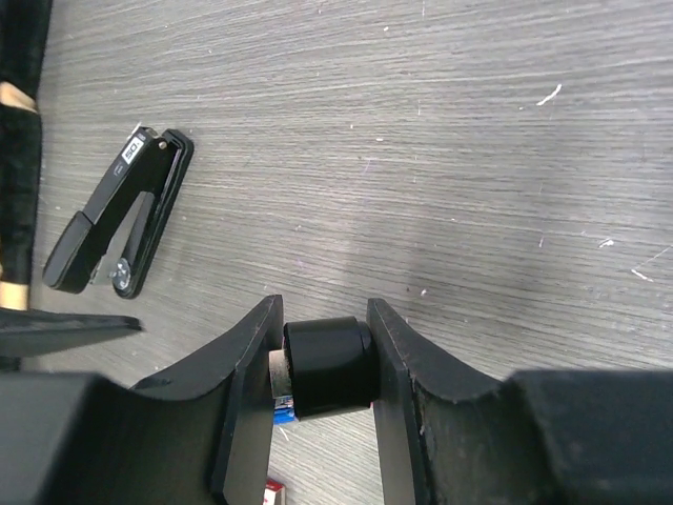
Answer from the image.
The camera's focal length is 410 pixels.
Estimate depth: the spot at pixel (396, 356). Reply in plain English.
The distance between the lens and the spot at pixel (396, 356) is 3.6 in.
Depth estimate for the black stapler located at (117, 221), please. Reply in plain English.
Relative to the camera, the black stapler located at (117, 221) sits at a depth of 12.6 in.
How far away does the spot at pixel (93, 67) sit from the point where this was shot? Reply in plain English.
Along the camera's viewing axis, the spot at pixel (93, 67) is 16.6 in out.
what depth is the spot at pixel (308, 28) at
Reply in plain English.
The camera sees the spot at pixel (308, 28) at a depth of 10.6 in.
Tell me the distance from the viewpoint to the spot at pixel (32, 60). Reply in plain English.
The spot at pixel (32, 60) has a depth from the camera of 18.8 in.
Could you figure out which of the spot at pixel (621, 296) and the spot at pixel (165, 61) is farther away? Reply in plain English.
Of the pair the spot at pixel (621, 296) and the spot at pixel (165, 61), the one farther out is the spot at pixel (165, 61).
